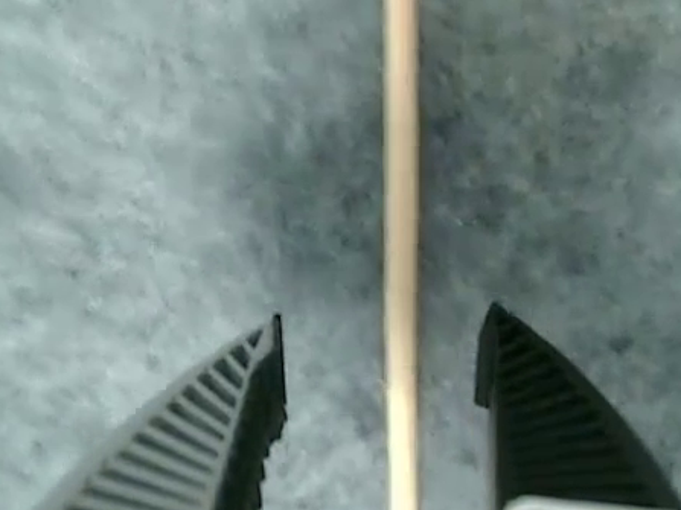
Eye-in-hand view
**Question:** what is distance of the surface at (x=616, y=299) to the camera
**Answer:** About 13.2 centimeters.

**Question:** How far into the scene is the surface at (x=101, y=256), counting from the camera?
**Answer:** Around 13.9 centimeters.

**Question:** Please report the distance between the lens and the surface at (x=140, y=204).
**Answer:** The depth is 13.5 centimeters.

